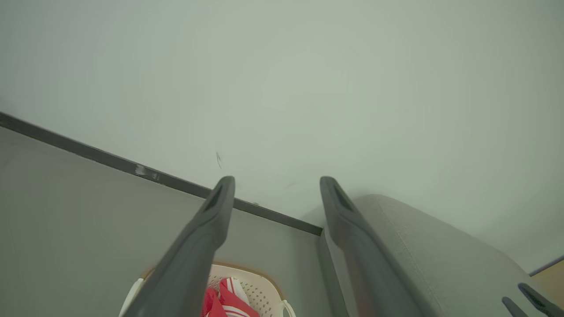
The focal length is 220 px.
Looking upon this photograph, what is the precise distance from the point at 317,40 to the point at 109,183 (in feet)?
2.074

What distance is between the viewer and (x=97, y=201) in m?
0.505

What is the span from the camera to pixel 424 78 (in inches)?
20.65

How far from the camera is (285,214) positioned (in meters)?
0.805

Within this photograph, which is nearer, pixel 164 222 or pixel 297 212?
pixel 164 222

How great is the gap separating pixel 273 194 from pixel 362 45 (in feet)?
1.648

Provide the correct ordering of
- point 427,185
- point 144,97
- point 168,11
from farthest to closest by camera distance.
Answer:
1. point 427,185
2. point 144,97
3. point 168,11

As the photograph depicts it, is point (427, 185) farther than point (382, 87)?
Yes

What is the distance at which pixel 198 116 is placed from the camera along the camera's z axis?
0.565 m

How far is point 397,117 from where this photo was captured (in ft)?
1.916

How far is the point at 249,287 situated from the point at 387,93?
57.6cm

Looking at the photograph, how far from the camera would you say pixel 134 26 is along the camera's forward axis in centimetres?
44.0

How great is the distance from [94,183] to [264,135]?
0.455 m

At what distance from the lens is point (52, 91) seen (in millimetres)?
505

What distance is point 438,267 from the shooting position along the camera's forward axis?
54.5 centimetres

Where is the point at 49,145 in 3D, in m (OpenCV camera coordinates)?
(-0.606, -0.063, 0.528)

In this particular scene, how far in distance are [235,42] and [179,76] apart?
156 millimetres

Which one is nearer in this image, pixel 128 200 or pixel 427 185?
pixel 128 200

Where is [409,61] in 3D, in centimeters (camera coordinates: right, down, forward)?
(30.5, -25.8, 50.1)

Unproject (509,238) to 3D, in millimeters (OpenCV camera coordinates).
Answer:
(1045, 318, 925)

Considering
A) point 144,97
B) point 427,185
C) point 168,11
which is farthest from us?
point 427,185

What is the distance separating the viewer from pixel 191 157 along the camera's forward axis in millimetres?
645

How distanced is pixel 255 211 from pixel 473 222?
2.894 feet
